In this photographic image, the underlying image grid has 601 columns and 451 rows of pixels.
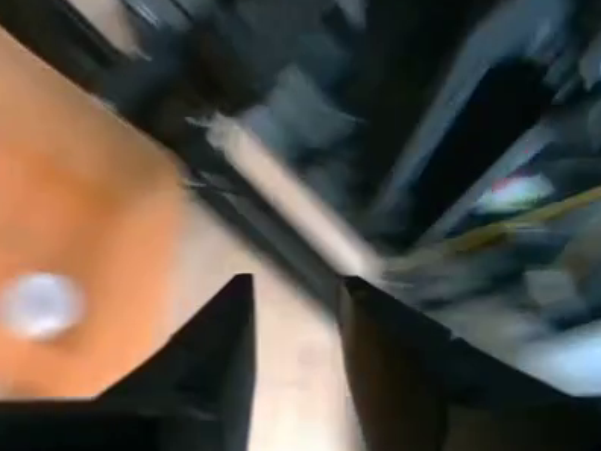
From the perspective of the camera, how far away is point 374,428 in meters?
0.084

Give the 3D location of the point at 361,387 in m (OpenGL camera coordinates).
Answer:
(0.011, -0.029, -0.090)

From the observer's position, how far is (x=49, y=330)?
0.940 feet

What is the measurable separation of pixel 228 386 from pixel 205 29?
0.383 meters

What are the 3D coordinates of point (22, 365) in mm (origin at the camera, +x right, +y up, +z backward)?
(-159, -80, -266)

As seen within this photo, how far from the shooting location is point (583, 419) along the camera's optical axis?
0.039 metres

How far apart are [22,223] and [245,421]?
0.280 meters

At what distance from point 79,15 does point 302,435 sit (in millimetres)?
426

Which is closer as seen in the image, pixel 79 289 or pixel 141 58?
pixel 79 289

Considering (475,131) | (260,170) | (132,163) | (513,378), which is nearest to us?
(513,378)

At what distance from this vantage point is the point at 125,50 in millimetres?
436

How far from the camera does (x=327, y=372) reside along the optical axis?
1.748 feet

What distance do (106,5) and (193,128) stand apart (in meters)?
0.146

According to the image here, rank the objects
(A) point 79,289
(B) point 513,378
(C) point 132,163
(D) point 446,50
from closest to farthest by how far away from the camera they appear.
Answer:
1. (B) point 513,378
2. (D) point 446,50
3. (A) point 79,289
4. (C) point 132,163

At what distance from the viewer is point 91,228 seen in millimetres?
347

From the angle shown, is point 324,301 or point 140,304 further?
point 324,301

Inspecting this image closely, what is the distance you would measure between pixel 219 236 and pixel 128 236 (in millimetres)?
150

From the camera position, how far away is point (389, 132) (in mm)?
149

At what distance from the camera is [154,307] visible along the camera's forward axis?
0.927ft

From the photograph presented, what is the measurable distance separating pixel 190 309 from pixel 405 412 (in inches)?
13.79

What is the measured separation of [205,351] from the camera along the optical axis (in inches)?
2.72

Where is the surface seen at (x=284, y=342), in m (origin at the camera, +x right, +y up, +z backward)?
(-0.017, -0.116, -0.493)

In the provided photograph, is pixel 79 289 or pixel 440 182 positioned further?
pixel 79 289
